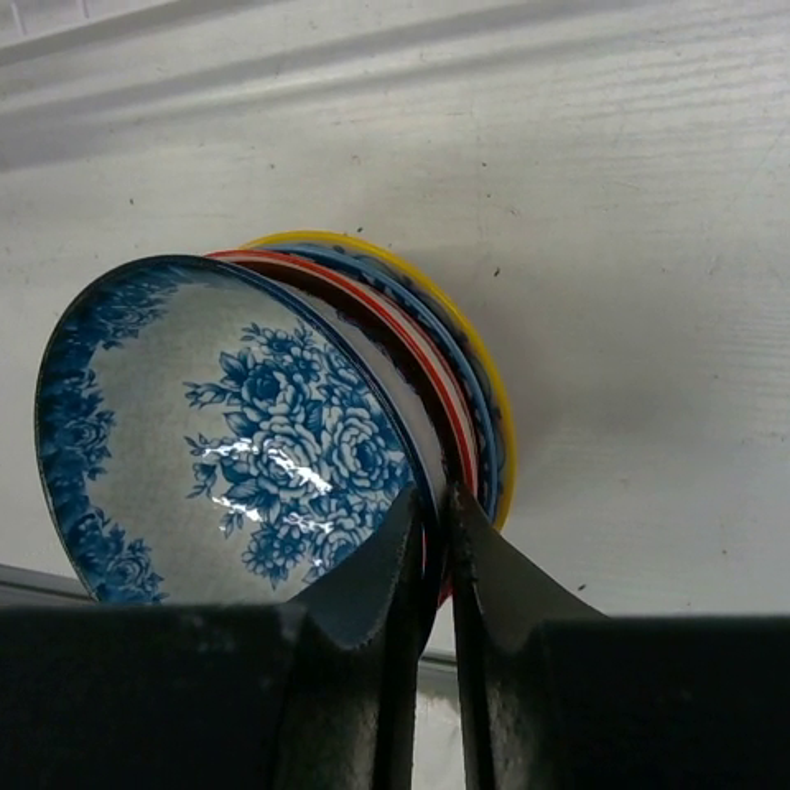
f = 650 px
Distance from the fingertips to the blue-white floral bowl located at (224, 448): 8 cm.
